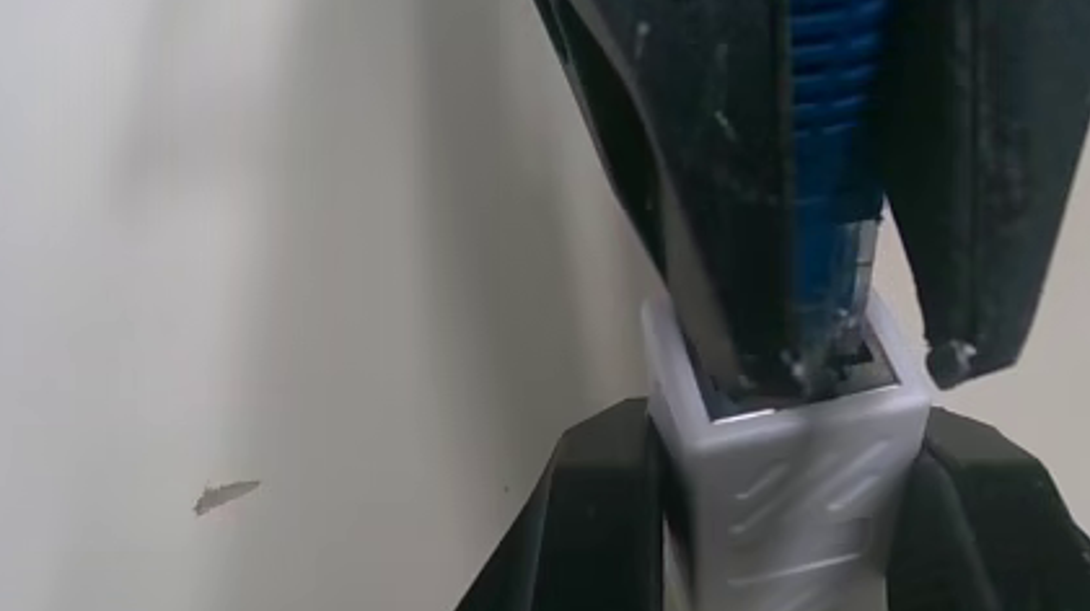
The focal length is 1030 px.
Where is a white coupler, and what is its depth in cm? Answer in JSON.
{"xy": [788, 503], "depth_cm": 8.4}
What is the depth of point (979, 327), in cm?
6.1
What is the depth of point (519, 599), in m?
0.07
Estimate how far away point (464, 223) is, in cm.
13.0
